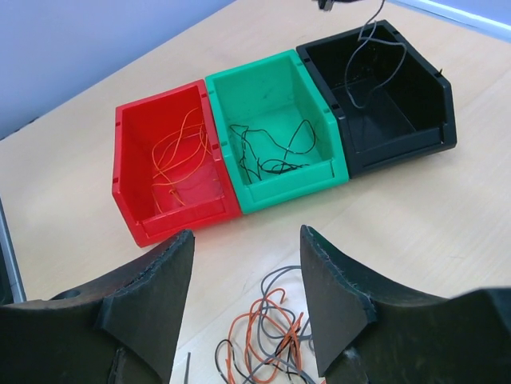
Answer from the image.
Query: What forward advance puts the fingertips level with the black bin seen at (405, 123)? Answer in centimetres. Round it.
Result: The black bin seen at (405, 123): 24 centimetres.
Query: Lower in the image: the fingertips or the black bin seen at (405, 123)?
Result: The fingertips are lower in the image.
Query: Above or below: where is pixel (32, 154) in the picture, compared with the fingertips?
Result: Pixel (32, 154) appears above the fingertips in the picture.
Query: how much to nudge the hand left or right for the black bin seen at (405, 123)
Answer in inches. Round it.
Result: 8 inches right to line up with the black bin seen at (405, 123).
